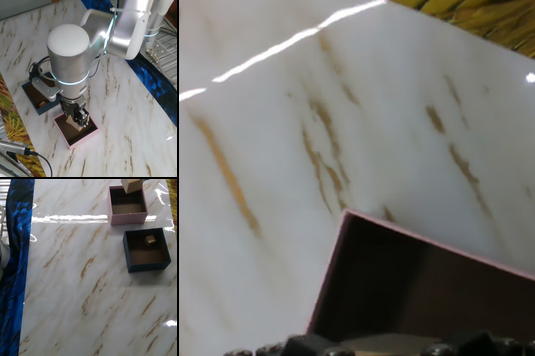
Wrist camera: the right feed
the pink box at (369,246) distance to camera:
34.3 centimeters.
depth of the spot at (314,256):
35.2 centimeters.
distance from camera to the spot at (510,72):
34.3 centimeters.
